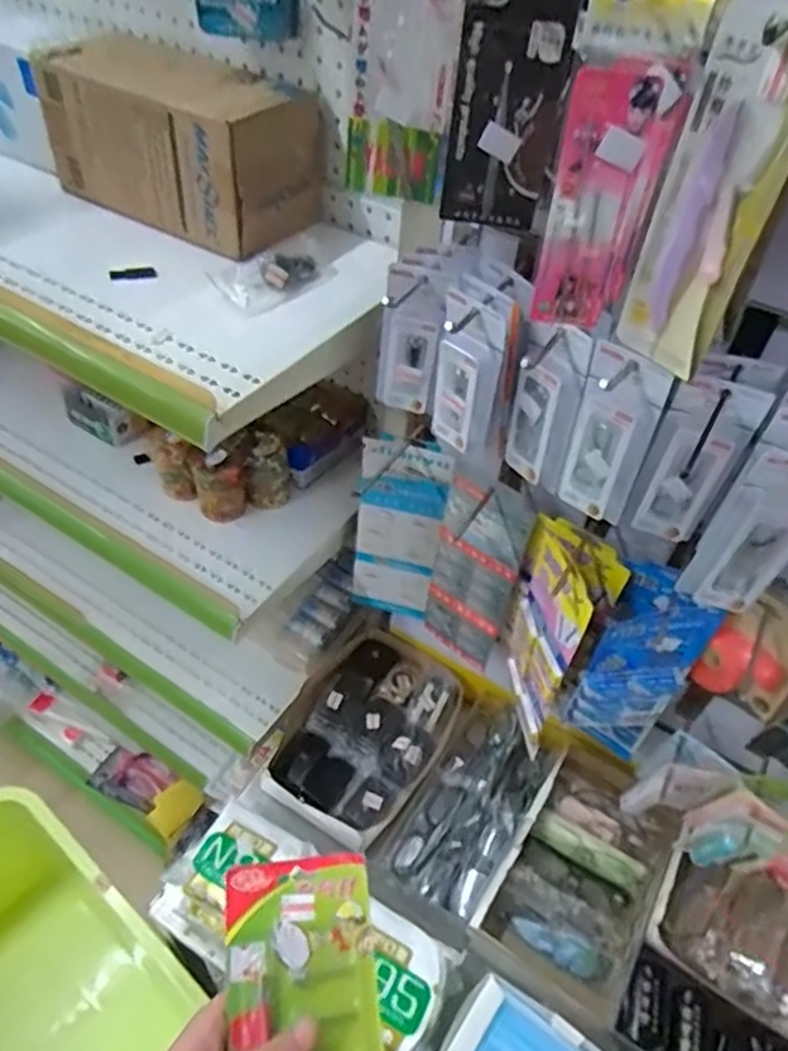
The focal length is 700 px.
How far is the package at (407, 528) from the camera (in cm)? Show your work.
Edge pixels: (410, 443), (395, 613)
Real size ≈ 20.6 cm
Size in pixels = √((410 - 395)² + (613 - 443)²) = 171 px
Depth = focal length × real size / size in pixels = 700 × 20.6 / 171 = 84.3 cm
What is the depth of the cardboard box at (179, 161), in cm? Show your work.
Edge pixels: (38, 92), (323, 190)
Real size ≈ 33.2 cm
Size in pixels = √((323 - 38)² + (190 - 92)²) = 301 px
Depth = focal length × real size / size in pixels = 700 × 33.2 / 301 = 77.2 cm
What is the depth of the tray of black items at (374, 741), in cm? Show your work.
Edge pixels: (420, 653), (304, 820)
Real size ≈ 28.7 cm
Size in pixels = √((420 - 304)² + (820 - 653)²) = 203 px
Depth = focal length × real size / size in pixels = 700 × 28.7 / 203 = 99.0 cm
